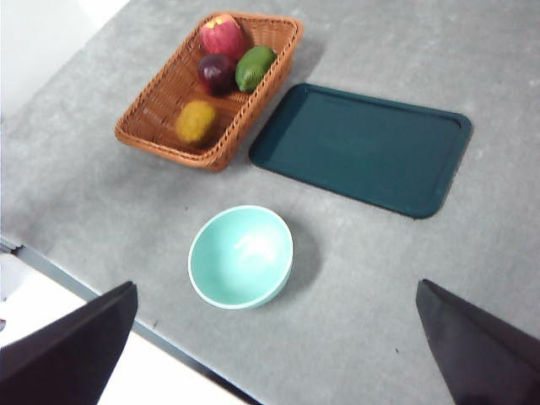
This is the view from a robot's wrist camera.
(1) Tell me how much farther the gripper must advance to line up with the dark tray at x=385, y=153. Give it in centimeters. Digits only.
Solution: 38.1
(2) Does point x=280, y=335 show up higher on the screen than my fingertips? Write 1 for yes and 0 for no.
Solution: 0
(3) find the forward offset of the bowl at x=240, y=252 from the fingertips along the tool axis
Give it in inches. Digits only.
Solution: 12.4
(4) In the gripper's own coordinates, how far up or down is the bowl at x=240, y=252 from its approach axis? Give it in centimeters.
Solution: 15.9 down
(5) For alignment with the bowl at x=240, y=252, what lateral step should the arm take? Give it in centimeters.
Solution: 4.5 to the left
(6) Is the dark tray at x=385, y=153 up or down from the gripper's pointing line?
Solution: down
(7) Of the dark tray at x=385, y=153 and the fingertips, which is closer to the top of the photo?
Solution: the dark tray at x=385, y=153
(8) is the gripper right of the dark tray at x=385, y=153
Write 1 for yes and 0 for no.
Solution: 0
